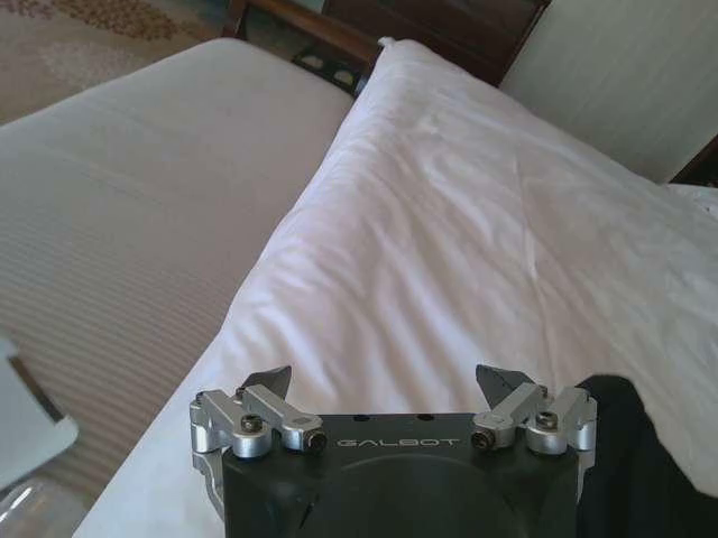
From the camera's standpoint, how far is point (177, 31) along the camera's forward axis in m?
2.256

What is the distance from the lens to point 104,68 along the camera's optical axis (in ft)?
5.682

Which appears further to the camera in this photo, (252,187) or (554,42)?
(554,42)

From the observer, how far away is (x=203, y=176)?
0.752 m

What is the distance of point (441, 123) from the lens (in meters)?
0.912

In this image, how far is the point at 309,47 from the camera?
8.744 feet

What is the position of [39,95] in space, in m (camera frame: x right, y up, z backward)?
(-1.057, 0.590, -1.450)

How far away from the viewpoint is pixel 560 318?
1.738 feet

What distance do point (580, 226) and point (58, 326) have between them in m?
0.803

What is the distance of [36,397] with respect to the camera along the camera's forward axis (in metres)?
0.405

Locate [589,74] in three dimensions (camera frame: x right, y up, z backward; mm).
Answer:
(1532, 1337, -2930)

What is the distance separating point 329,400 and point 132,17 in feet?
8.257

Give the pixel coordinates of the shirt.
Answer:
(646, 460)

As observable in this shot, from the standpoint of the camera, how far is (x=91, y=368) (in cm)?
44.9

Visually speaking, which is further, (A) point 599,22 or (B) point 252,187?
(A) point 599,22

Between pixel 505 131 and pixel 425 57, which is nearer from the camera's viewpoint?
pixel 505 131

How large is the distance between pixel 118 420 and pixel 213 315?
0.169 metres

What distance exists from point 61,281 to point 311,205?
0.306m
